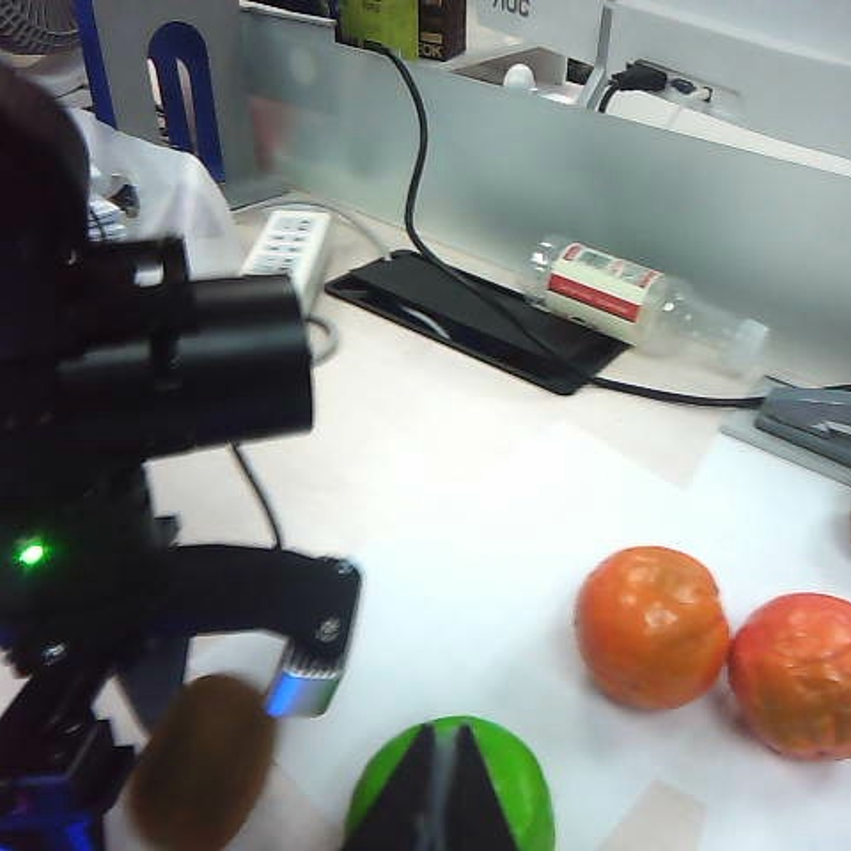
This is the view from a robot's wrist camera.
* **distance, fingertips to the white paper sheet near (463,630):** 0.35 metres.
